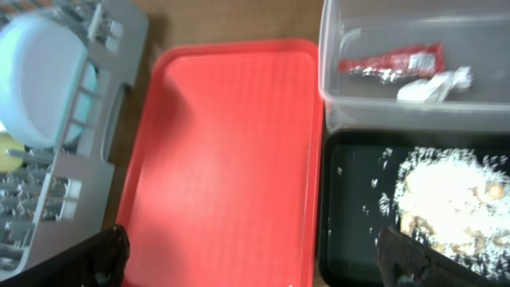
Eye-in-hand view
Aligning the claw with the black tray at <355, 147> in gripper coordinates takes 13.6 cm to the right and 7.9 cm down.
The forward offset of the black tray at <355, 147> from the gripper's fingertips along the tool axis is 24.2 cm.
